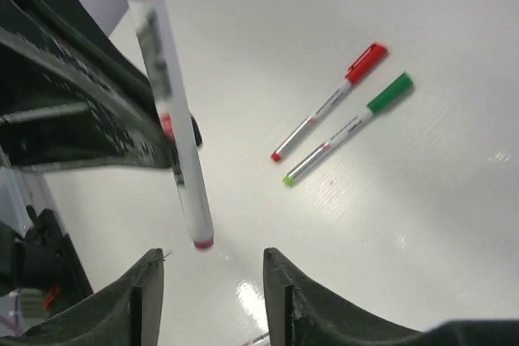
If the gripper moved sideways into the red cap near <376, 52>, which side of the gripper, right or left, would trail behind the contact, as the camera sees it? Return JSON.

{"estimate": "left"}

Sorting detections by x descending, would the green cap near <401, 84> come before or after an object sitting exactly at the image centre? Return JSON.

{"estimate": "before"}

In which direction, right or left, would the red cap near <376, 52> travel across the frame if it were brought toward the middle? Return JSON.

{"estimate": "left"}

